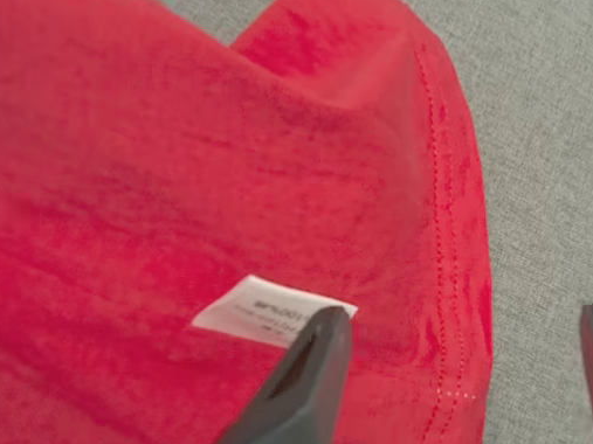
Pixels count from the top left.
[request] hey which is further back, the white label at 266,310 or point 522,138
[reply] point 522,138
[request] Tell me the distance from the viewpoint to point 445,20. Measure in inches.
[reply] 8.4
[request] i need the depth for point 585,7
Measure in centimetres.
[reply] 23.3
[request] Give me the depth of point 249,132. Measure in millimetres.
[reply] 124
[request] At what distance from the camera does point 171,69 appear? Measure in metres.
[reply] 0.119
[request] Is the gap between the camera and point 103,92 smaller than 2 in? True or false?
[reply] false
